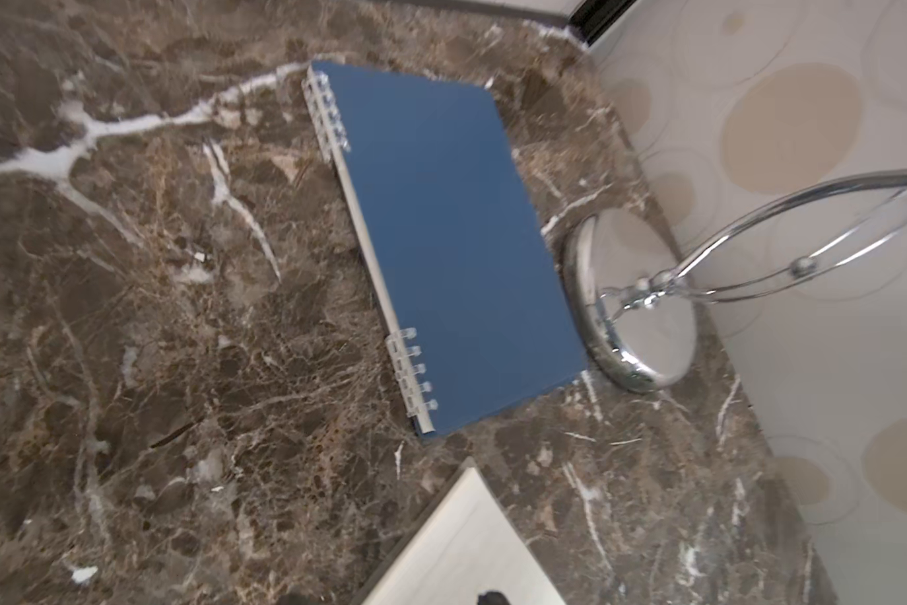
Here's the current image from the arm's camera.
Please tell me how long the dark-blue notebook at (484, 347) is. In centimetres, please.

21.0 centimetres.

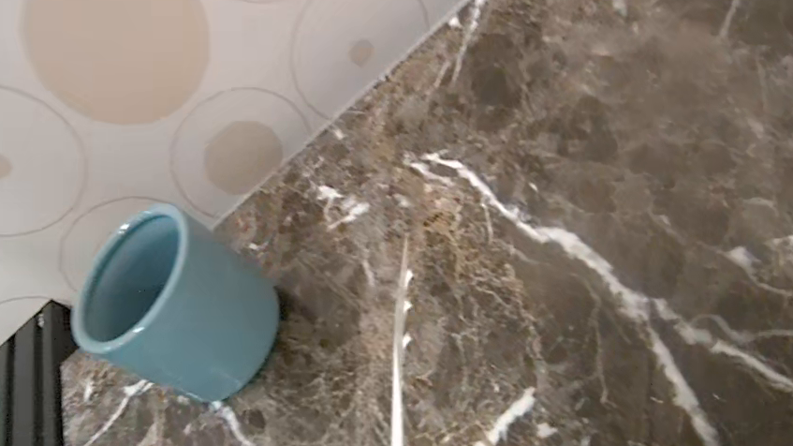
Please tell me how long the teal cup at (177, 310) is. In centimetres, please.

10.0 centimetres.

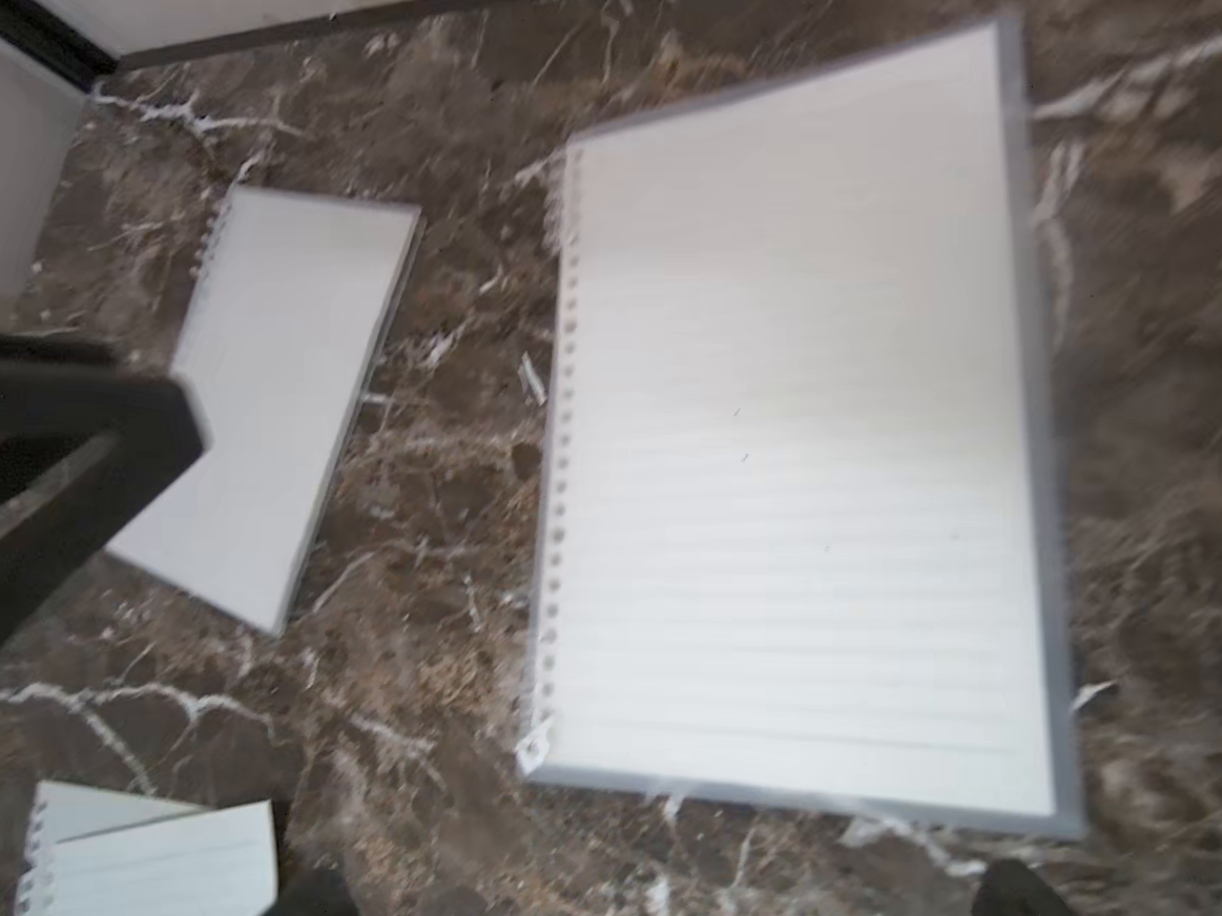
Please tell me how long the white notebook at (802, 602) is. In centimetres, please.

26.4 centimetres.

